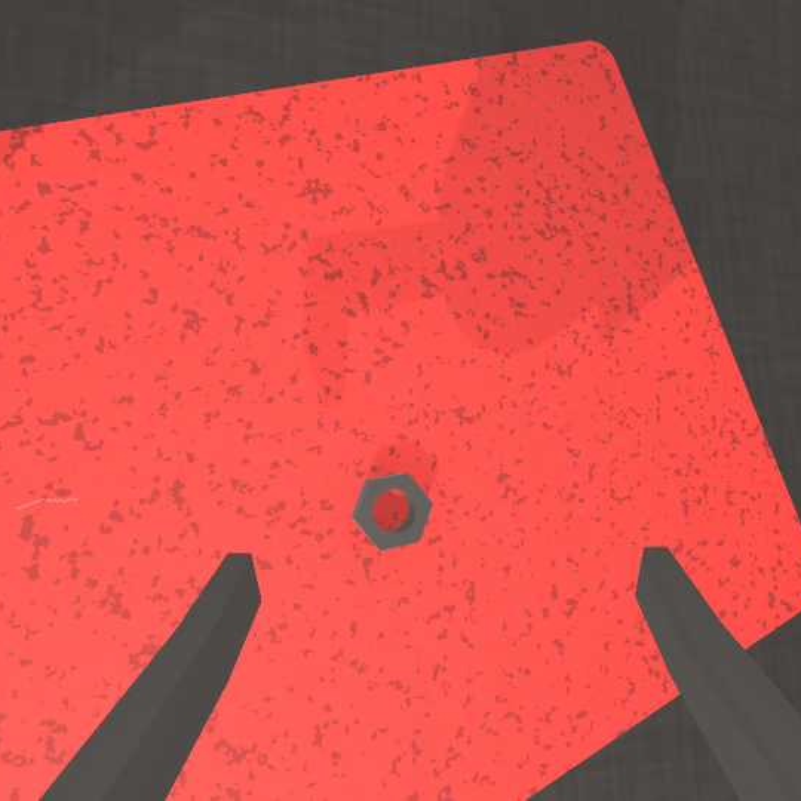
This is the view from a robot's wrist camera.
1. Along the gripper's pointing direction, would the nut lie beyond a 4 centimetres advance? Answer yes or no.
yes
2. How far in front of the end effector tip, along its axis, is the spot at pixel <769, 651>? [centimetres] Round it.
7 centimetres ahead.
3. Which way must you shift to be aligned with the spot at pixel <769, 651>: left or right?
Going by the photo, right.
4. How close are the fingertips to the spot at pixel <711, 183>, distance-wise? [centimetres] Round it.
That's about 26 centimetres.
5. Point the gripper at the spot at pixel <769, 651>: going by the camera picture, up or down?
Down, in its own frame.
